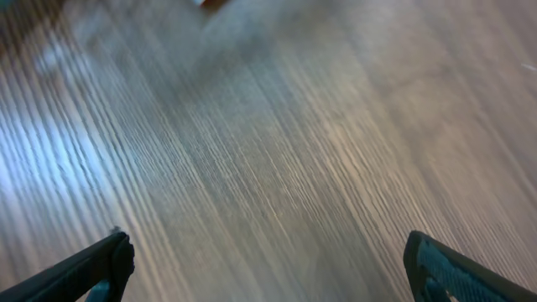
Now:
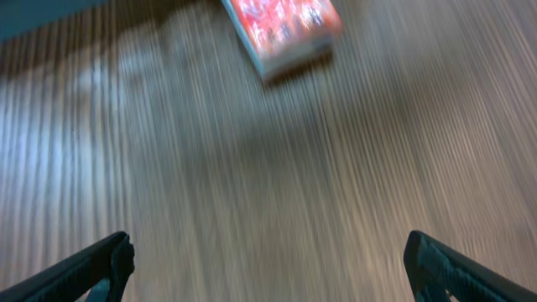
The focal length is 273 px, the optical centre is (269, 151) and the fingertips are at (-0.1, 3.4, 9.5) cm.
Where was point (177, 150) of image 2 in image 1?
[148, 90]
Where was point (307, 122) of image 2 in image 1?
[250, 33]
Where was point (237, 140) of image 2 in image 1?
[194, 65]
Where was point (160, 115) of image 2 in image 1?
[124, 65]
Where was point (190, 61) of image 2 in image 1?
[132, 10]
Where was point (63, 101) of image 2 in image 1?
[38, 80]
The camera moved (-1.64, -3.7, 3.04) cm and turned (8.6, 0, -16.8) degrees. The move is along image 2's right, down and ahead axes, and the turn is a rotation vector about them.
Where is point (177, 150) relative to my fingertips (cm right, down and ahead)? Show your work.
Match in image 1: (148, 90)
Lens distortion: small
With the camera's turn undone = (148, 90) rotated by (-8.6, 0, 16.8) degrees = (168, 100)
Shift in y = 100 - 150 = -50 px
Pixels from centre = 100 - 151 = -51 px
Depth = (focal length * move down - pixels from centre * move ahead) / shift = (273 * (-3.7) - (-51) * 3.04) / (-50) = (-1010.1 - (-155.04)) / (-50) = -855.06 / (-50) = 17.1 cm
Right of the camera = (x - centre x) * depth / focal length = (177 - 269) * 17.1 / 273 = -5.8 cm
Down from the camera = (y - centre y) * depth / focal length = (150 - 151) * 17.1 / 273 = -0.1 cm
From the fingertips = (right, down, depth) - fingertips = (-5.8, -0.1, 17.1) - (-0.1, 3.4, 9.5) = (-5.7, -3.5, 7.6) cm
Between the fingers? no
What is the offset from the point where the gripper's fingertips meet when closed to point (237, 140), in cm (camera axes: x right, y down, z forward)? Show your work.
Match in image 1: (194, 65)
Lens distortion: small
With the camera's turn undone = (194, 65) rotated by (-8.6, 0, 16.8) degrees = (218, 91)
Shift in y = 91 - 140 = -49 px
Pixels from centre = 91 - 151 = -60 px
Depth = (focal length * move down - pixels from centre * move ahead) / shift = (273 * (-3.7) - (-60) * 3.04) / (-49) = (-1010.1 - (-182.4)) / (-49) = -827.7 / (-49) = 16.9 cm
Right of the camera = (x - centre x) * depth / focal length = (237 - 269) * 16.9 / 273 = -2.0 cm
Down from the camera = (y - centre y) * depth / focal length = (140 - 151) * 16.9 / 273 = -0.7 cm
From the fingertips = (right, down, depth) - fingertips = (-2.0, -0.7, 16.9) - (-0.1, 3.4, 9.5) = (-1.9, -4.1, 7.4) cm
Between the fingers? no
